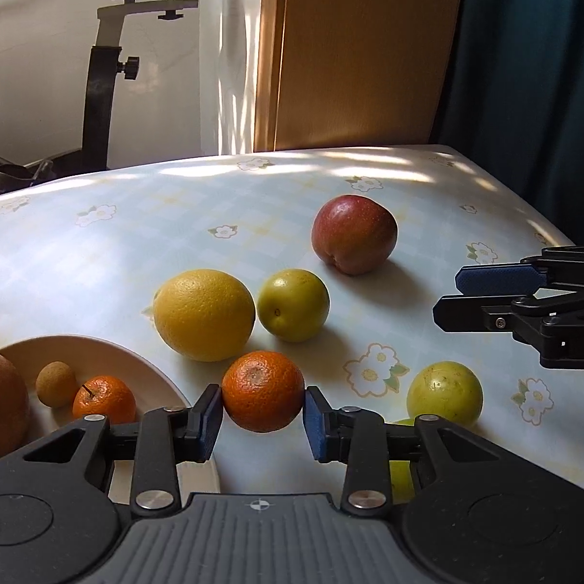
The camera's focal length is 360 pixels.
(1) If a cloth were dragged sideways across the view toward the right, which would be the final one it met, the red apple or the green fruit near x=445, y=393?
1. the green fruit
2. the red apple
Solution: 1. the green fruit
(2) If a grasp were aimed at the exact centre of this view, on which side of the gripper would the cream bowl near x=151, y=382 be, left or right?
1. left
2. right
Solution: 1. left
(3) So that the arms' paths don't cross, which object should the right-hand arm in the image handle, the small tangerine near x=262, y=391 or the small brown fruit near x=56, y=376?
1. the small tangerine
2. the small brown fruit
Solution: 1. the small tangerine
